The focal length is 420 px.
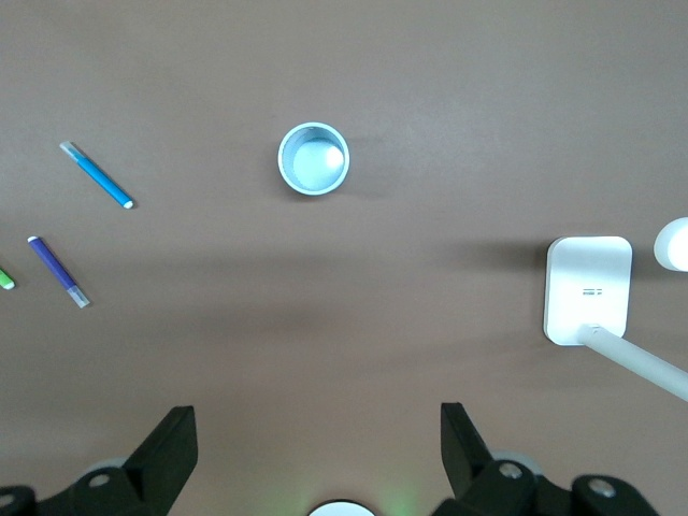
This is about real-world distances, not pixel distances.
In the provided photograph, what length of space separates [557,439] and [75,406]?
0.81 metres

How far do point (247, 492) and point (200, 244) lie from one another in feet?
1.44

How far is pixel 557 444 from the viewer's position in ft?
2.25

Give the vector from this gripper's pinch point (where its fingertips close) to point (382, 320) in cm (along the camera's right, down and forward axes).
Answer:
(6.7, 3.7, 49.2)

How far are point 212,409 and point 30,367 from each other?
310mm

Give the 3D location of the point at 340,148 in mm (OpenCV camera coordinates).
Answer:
(-9, -159, 596)

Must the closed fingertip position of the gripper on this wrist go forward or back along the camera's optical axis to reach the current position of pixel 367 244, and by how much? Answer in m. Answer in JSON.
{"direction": "forward", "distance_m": 0.472}

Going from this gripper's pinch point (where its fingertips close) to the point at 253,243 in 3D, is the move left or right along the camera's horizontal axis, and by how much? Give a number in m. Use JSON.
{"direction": "left", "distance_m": 0.133}

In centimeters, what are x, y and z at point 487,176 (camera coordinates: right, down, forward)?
(20.8, -12.3, 61.4)

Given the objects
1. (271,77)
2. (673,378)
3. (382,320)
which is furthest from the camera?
(382,320)

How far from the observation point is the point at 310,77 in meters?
0.60

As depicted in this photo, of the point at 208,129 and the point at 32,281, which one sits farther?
the point at 32,281

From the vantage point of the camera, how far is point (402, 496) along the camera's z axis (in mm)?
709

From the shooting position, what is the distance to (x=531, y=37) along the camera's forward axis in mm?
579

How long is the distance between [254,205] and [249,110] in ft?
0.46

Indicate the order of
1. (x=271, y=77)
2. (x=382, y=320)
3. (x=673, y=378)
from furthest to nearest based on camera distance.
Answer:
(x=382, y=320), (x=271, y=77), (x=673, y=378)

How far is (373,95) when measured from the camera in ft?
1.96

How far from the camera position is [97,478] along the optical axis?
10.2 centimetres

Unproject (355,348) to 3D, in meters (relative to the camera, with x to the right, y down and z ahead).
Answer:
(0.014, 0.142, 0.665)

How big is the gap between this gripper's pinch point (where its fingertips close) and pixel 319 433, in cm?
57.8

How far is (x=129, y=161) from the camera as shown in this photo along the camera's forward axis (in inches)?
24.56

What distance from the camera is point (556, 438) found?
0.68 m

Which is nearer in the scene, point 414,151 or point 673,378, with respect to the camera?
point 673,378

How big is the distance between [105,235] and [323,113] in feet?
1.26

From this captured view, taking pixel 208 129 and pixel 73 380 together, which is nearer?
pixel 208 129

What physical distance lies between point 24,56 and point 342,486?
0.83 meters

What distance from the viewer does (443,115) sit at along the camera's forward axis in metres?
0.60
